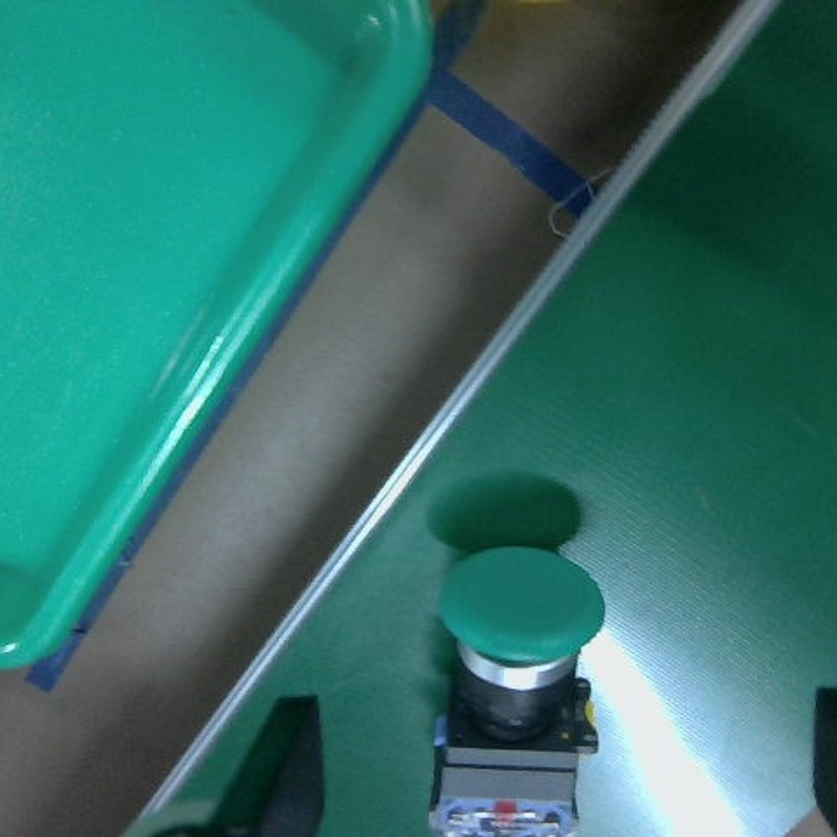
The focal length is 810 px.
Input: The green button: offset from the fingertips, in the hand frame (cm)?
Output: 0.7 to the left, 1.0 up and 3.2 forward
